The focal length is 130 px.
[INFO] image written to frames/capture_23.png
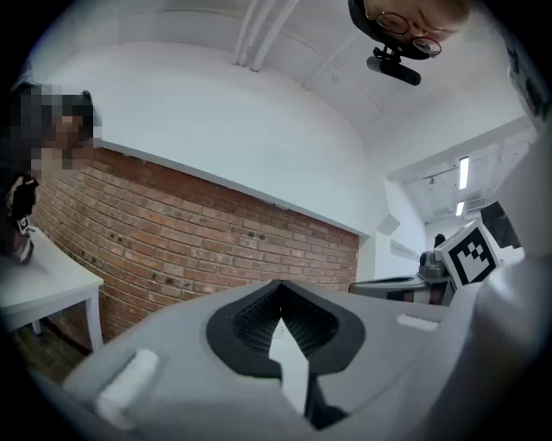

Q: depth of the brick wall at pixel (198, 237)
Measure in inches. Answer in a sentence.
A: The camera's distance to the brick wall at pixel (198, 237) comes out to 24.3 in.
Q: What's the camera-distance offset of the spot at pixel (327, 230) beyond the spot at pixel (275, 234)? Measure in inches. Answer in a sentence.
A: The spot at pixel (327, 230) sits deeper in the scene than the spot at pixel (275, 234), by 8.6 in.
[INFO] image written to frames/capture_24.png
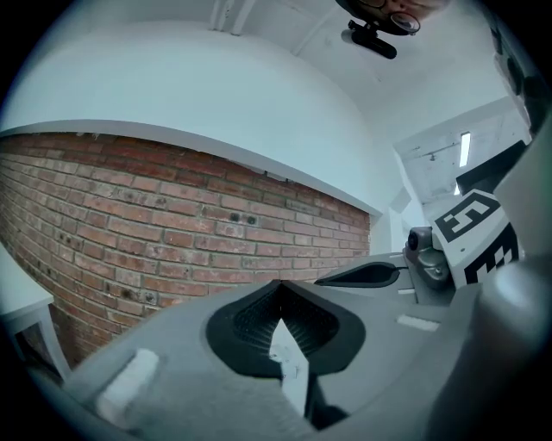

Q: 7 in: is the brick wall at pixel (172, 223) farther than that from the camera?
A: Yes.
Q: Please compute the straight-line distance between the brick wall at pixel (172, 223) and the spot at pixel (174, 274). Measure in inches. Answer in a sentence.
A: Going straight from the brick wall at pixel (172, 223) to the spot at pixel (174, 274) covers 6.9 in.
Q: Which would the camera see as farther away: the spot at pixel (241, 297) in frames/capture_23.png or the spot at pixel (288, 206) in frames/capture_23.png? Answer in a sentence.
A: In terms of distance to the camera, between the spot at pixel (241, 297) in frames/capture_23.png and the spot at pixel (288, 206) in frames/capture_23.png the larger belongs to the spot at pixel (288, 206) in frames/capture_23.png.
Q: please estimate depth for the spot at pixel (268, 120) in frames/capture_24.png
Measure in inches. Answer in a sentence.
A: The spot at pixel (268, 120) in frames/capture_24.png sits 18.5 in from the camera.
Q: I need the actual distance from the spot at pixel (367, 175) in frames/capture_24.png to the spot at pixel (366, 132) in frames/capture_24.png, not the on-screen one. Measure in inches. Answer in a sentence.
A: The distance of the spot at pixel (367, 175) in frames/capture_24.png from the spot at pixel (366, 132) in frames/capture_24.png is about 27.8 in.
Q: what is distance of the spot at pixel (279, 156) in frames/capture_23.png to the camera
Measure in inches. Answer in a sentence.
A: The estimated depth of the spot at pixel (279, 156) in frames/capture_23.png from the camera is 30.6 in.
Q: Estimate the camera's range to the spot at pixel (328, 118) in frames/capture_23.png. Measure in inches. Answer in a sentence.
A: Seen from the camera, the spot at pixel (328, 118) in frames/capture_23.png lies at a depth of 49.4 in.
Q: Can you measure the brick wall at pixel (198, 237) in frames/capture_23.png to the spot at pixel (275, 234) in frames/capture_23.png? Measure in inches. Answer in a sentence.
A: The real-world distance between the brick wall at pixel (198, 237) in frames/capture_23.png and the spot at pixel (275, 234) in frames/capture_23.png is approximately 17.6 in.
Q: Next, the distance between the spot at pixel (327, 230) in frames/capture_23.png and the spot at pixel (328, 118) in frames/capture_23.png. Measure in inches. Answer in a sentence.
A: The distance from the spot at pixel (327, 230) in frames/capture_23.png to the spot at pixel (328, 118) in frames/capture_23.png is 51.9 in.
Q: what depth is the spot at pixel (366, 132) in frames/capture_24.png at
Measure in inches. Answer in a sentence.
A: The photo places the spot at pixel (366, 132) in frames/capture_24.png at a depth of 42.8 in.
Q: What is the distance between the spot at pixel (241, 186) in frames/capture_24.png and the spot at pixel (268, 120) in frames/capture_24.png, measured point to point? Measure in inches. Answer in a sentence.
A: The segment joining the spot at pixel (241, 186) in frames/capture_24.png and the spot at pixel (268, 120) in frames/capture_24.png has a length of 11.8 in.
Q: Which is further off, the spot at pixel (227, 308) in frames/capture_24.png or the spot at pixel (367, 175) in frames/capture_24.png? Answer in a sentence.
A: Of the two, the spot at pixel (227, 308) in frames/capture_24.png and the spot at pixel (367, 175) in frames/capture_24.png, the farther is the spot at pixel (367, 175) in frames/capture_24.png.
